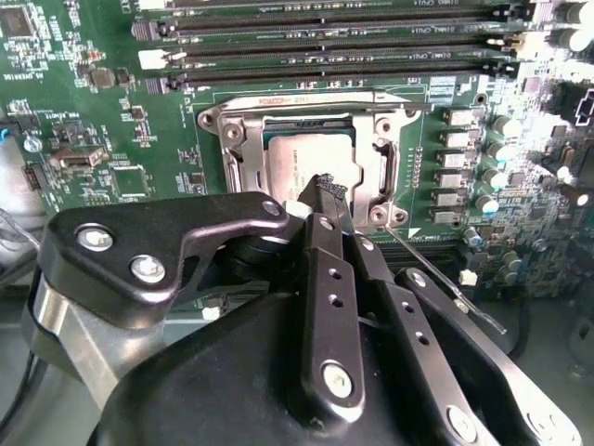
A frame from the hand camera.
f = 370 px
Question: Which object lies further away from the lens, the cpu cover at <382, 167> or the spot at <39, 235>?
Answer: The spot at <39, 235>, it's more distant.

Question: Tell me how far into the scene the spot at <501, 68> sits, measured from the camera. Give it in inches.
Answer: It's roughly 6 inches from the lens.

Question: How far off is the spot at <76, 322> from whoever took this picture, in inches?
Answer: Depth: 3 inches.

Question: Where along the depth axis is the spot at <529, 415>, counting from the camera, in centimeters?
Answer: Around 8 centimeters.

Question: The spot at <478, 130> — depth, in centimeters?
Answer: Somewhere near 17 centimeters.

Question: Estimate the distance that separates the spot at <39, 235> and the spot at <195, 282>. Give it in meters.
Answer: 0.18 meters or so.

